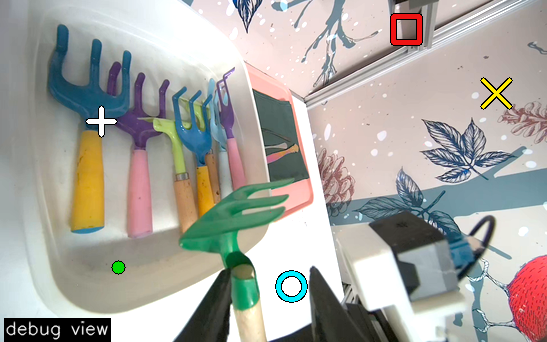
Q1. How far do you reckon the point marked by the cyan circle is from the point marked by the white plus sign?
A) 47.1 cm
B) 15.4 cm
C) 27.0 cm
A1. A

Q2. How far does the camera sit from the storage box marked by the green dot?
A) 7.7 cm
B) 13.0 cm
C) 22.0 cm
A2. C

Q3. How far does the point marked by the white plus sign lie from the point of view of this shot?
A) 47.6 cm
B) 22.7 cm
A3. B

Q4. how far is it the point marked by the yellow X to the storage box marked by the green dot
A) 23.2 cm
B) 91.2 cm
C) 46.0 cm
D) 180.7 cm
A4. B

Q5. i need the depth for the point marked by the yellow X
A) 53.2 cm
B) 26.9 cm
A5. A

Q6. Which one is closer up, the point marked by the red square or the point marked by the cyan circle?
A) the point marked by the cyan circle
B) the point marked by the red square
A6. A

